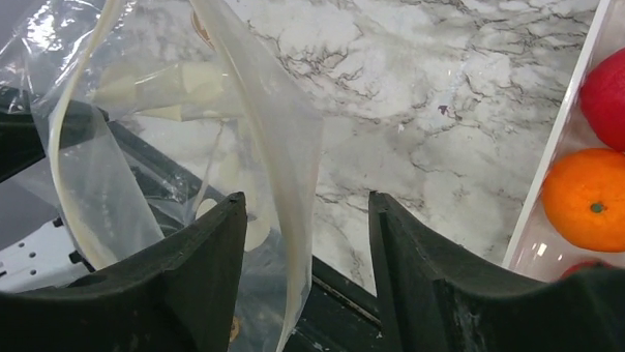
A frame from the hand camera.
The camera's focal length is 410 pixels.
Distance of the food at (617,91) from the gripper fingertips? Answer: Estimated at 240 millimeters.
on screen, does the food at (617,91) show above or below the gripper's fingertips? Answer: In the frame, the food at (617,91) is above the gripper's fingertips.
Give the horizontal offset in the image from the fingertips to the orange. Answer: Estimate: 191 millimeters right.
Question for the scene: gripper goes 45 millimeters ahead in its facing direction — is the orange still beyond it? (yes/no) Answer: yes
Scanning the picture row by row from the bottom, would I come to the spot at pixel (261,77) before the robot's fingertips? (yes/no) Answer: No.
